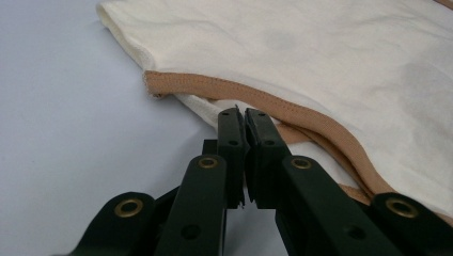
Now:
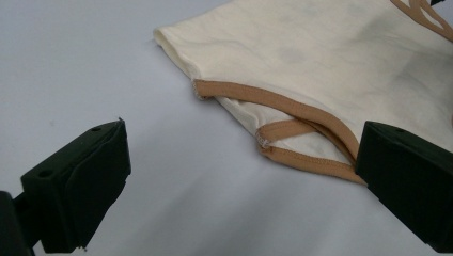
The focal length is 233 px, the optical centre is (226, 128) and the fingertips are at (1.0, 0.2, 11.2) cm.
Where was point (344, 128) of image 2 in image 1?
[348, 137]
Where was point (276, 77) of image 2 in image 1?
[258, 68]
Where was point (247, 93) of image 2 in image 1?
[218, 89]
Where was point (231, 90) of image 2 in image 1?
[195, 85]
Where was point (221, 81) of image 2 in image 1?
[182, 73]
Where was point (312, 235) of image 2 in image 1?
out of view
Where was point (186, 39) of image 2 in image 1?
[139, 17]
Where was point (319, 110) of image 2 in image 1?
[315, 112]
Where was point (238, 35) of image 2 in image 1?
[212, 14]
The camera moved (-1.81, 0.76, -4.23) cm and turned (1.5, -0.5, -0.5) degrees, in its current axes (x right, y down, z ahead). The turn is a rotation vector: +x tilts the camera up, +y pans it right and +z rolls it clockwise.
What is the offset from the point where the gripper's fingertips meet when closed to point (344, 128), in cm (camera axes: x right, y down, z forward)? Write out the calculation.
In image 1: (348, 137)
Lens distortion: small
Corrected for the turn = (348, 137) rotated by (-1.5, 0.5, 0.5) degrees = (351, 144)
Shift in y = 144 - 128 = 16 px
Pixels from centre = 144 - 128 = 16 px
Depth = (focal length × move down - pixels from centre × move ahead) / shift = (233 × 0.76 - 16 × (-4.23)) / 16 = (177.08 - (-67.68)) / 16 = 244.76 / 16 = 15.3 cm
Right of the camera = (x - centre x) × depth / focal length = (344 - 226) × 15.3 / 233 = 7.7 cm
Down from the camera = (y - centre y) × depth / focal length = (128 - 128) × 15.3 / 233 = 0.0 cm
Offset = (right, down, depth) - fingertips = (7.7, 0.0, 15.3) - (1.0, 0.2, 11.2) = (6.7, -0.2, 4.1) cm
Between the fingers? no
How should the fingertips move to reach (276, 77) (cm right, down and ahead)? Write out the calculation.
In image 1: (258, 68)
Lens distortion: small
Corrected for the turn = (258, 68) rotated by (-1.5, 0.5, 0.5) degrees = (260, 75)
Shift in x = 260 - 276 = -16 px
Pixels from centre = 260 - 226 = 34 px
Depth = (focal length × move right - pixels from centre × move ahead) / shift = (233 × (-1.81) - 34 × (-4.23)) / (-16) = (-421.73 - (-143.82)) / (-16) = -277.91 / (-16) = 17.4 cm
Right of the camera = (x - centre x) × depth / focal length = (276 - 226) × 17.4 / 233 = 3.7 cm
Down from the camera = (y - centre y) × depth / focal length = (77 - 128) × 17.4 / 233 = -3.8 cm
Offset = (right, down, depth) - fingertips = (3.7, -3.8, 17.4) - (1.0, 0.2, 11.2) = (2.7, -4.0, 6.2) cm
Between the fingers? no
